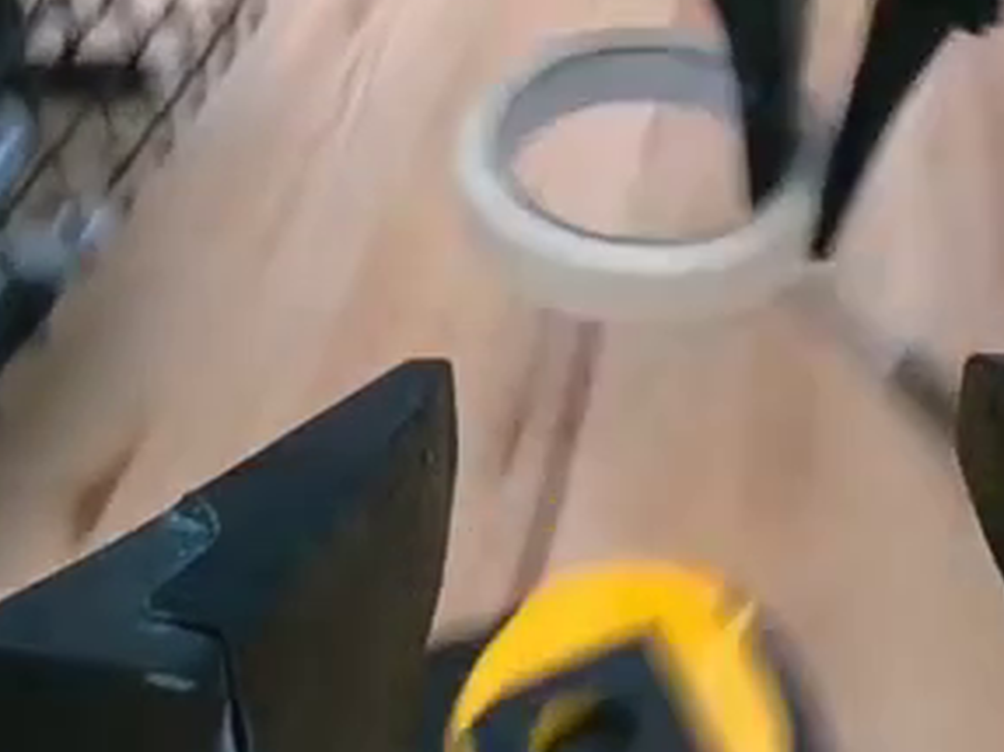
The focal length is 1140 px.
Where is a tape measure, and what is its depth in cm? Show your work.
Location: (624, 718)
Edges: (456, 701), (792, 701)
Span in the image = 792 - 456 = 336 px
Real span ~ 6.2 cm
Depth = focal length * real span / span in the image = 1140 * 6.2 / 336 = 21.0 cm
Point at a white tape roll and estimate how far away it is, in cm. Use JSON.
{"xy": [599, 278], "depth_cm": 26.0}
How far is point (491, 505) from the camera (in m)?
0.305
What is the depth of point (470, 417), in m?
0.329
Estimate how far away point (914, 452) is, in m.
0.300
